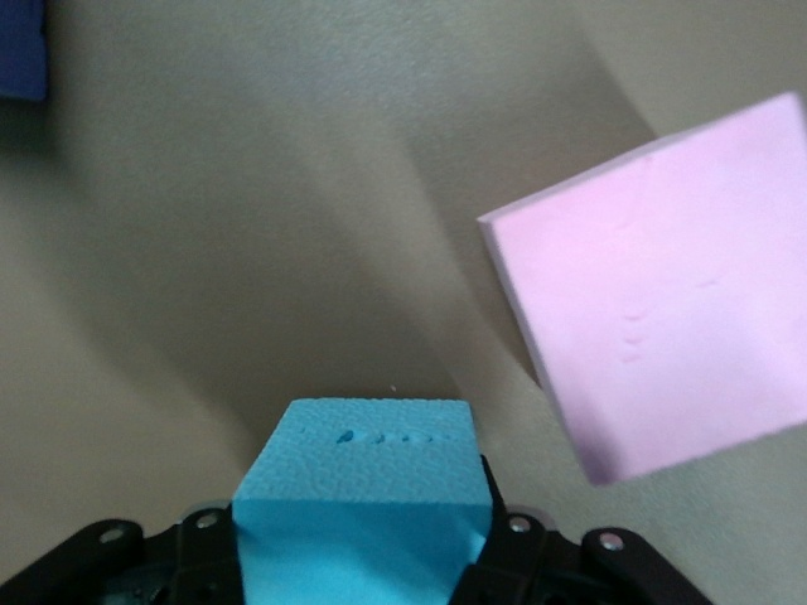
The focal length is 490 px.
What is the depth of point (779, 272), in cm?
9.4
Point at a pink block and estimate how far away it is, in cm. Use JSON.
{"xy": [653, 270], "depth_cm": 9.6}
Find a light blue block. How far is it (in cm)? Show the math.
Position in the image: (362, 503)
Endpoints: (233, 501), (491, 501)
Apparent size = 491 − 233 = 258 px
Physical size ≈ 5.9 cm
Depth = focal length × physical size ÷ apparent size = 490 × 5.9 ÷ 258 = 11.2 cm
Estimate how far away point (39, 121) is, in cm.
16.0
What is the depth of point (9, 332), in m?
0.18
